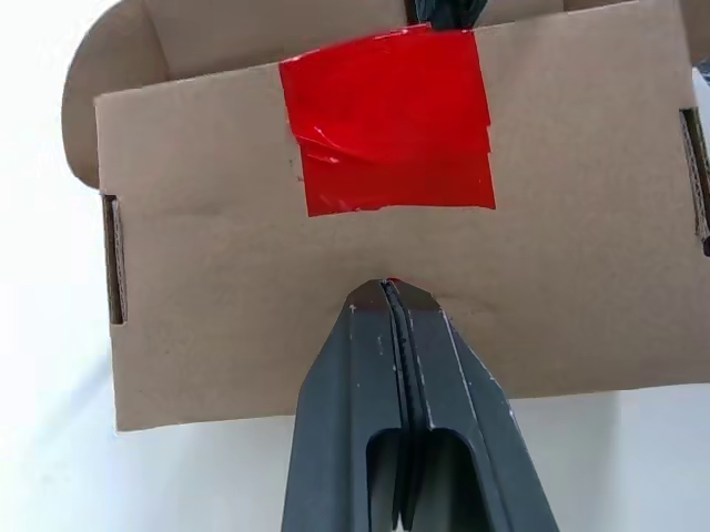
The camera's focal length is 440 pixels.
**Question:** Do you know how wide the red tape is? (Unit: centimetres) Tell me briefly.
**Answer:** Approximately 4.7 centimetres.

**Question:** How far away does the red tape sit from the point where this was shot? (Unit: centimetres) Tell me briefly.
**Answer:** Roughly 10.5 centimetres.

